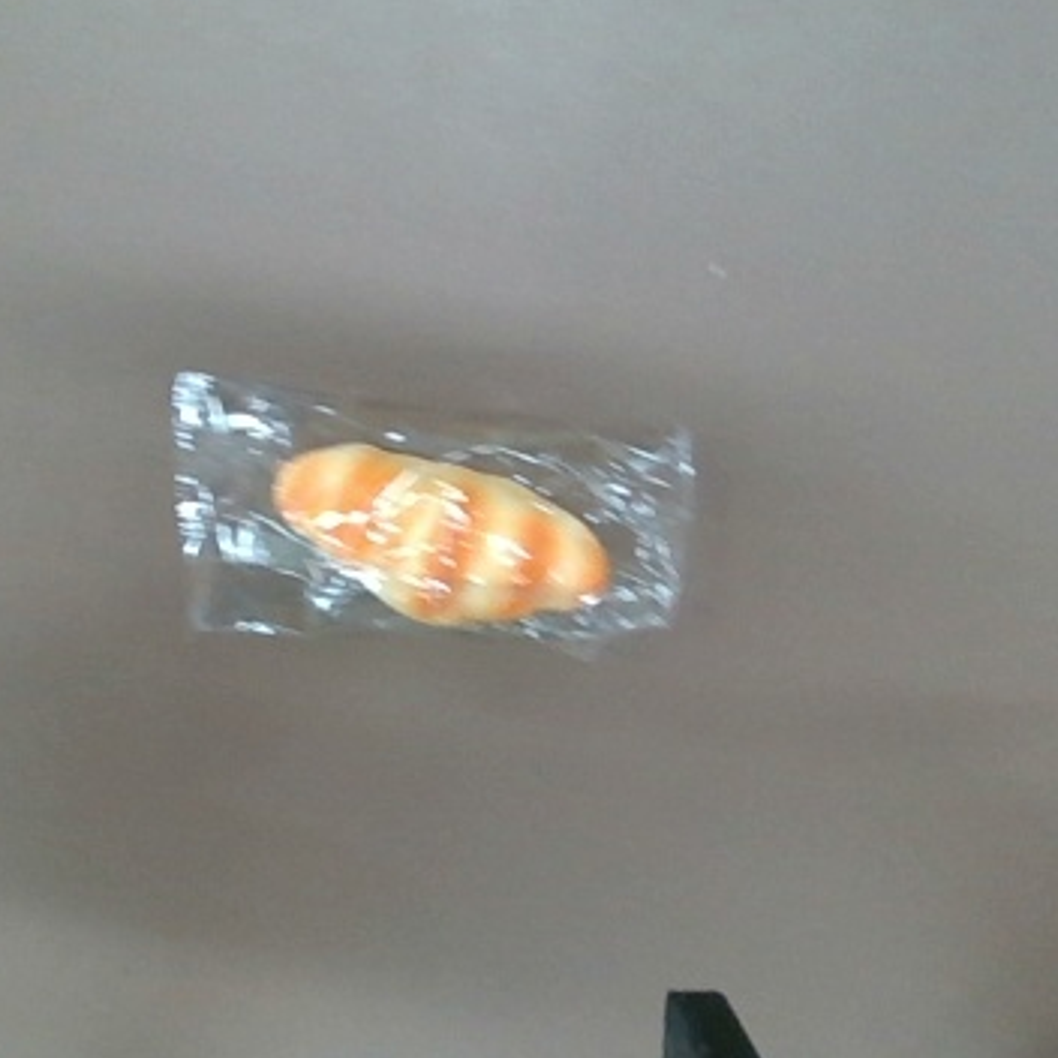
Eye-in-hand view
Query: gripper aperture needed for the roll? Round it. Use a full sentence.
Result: The roll has a width of 6cm.
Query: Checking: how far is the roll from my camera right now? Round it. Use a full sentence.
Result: The roll sits 43cm from the camera.
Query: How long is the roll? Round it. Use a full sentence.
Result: The span of the roll along its longest direction is 13cm.
